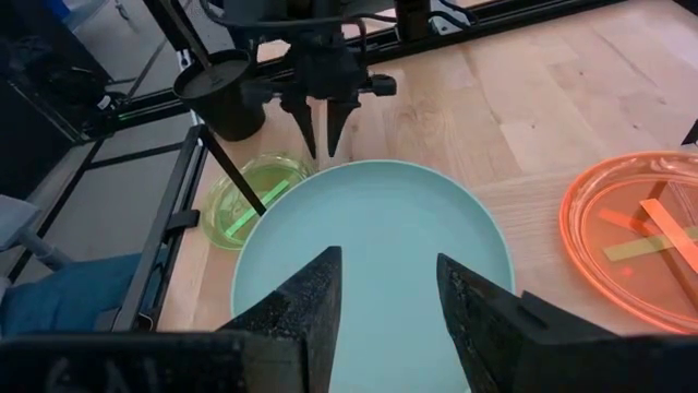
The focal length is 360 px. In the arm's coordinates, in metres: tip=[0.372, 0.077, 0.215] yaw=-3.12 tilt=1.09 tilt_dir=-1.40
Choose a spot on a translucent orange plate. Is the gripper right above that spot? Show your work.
Translucent orange plate: pixel (628, 209)
Spot straight below the gripper: (435, 374)
Gap right in the image ≈ 0.165 m
Gap up in the image ≈ 0.115 m
Image right, in the arm's axes = (cos(yaw), sin(yaw)) = (cos(-3.12), sin(-3.12)) = (-1.000, -0.022)
Image up, in the arm's axes = (-sin(yaw), cos(yaw)) = (0.022, -1.000)
Move = gap right * image right + gap up * image up = 0.165 * (-1.000, -0.022) + 0.115 * (0.022, -1.000) = (-0.162, -0.119) m
New position = tip + move = (0.372, 0.077) + (-0.162, -0.119) = (0.210, -0.042) m
Distance to move = sqrt((-0.162)^2 + (-0.119)^2) = 0.201 m
Lined up (within 0.02 m)? 0.201 >= 0.02, so no
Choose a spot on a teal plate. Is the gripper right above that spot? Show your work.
Teal plate: pixel (384, 209)
Spot straight below the gripper: (435, 374)
Gap right in the image ≈ -0.022 m
Gap up in the image ≈ 0.124 m
Image right, in the arm's axes = (cos(yaw), sin(yaw)) = (cos(-3.12), sin(-3.12)) = (-1.000, -0.022)
Image up, in the arm's axes = (-sin(yaw), cos(yaw)) = (0.022, -1.000)
Move = gap right * image right + gap up * image up = -0.022 * (-1.000, -0.022) + 0.124 * (0.022, -1.000) = (0.025, -0.124) m
New position = tip + move = (0.372, 0.077) + (0.025, -0.124) = (0.397, -0.047) m
Distance to move = sqrt(0.025^2 + (-0.124)^2) = 0.126 m
Lined up (within 0.02 m)? 0.126 >= 0.02, so no
